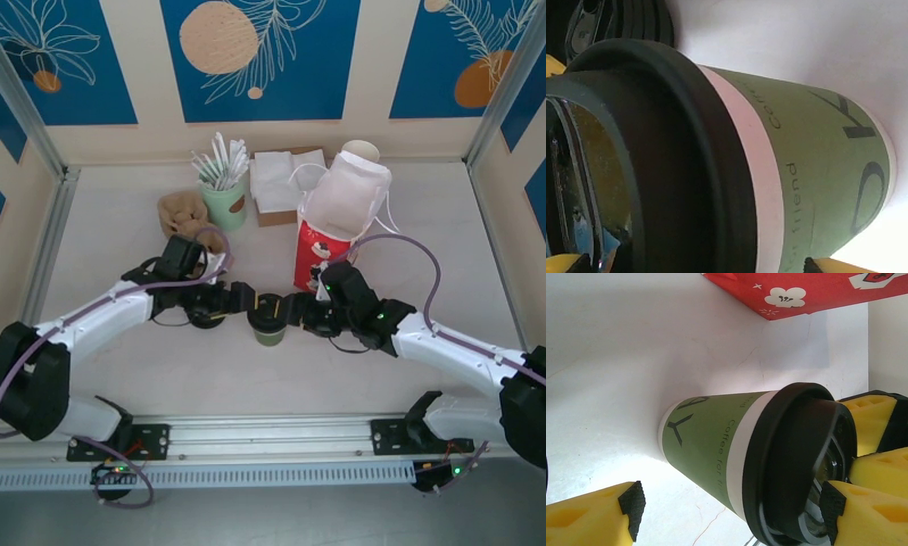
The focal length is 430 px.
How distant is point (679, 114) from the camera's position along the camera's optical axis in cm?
9.6

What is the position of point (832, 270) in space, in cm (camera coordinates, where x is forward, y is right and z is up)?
(8.5, 2.0, -2.6)

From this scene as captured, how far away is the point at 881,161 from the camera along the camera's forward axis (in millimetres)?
161

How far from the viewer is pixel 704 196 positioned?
0.09m

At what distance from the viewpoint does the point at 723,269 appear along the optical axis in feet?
0.29

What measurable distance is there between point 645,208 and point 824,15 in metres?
0.14

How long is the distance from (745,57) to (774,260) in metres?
0.14

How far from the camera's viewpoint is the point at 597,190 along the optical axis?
9.7 centimetres

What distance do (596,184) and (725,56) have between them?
151 mm

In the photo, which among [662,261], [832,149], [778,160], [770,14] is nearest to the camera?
[662,261]

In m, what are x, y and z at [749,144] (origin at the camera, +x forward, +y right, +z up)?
(0.099, 0.005, -0.002)

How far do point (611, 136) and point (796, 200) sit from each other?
4.9 cm

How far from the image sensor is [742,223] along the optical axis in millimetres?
91

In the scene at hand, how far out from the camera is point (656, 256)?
84mm

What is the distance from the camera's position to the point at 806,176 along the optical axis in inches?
4.49

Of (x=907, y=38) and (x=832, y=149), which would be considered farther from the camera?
(x=907, y=38)

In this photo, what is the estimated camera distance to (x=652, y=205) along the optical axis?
8.4 cm

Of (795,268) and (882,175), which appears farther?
(882,175)

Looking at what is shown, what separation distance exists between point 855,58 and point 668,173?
125 mm

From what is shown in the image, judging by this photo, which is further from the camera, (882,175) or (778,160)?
(882,175)

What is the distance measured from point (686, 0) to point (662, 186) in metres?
0.19

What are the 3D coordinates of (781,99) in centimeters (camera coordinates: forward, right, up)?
(12.7, 1.6, 1.1)

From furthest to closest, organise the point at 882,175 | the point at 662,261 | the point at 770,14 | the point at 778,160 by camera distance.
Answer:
the point at 770,14 > the point at 882,175 > the point at 778,160 > the point at 662,261
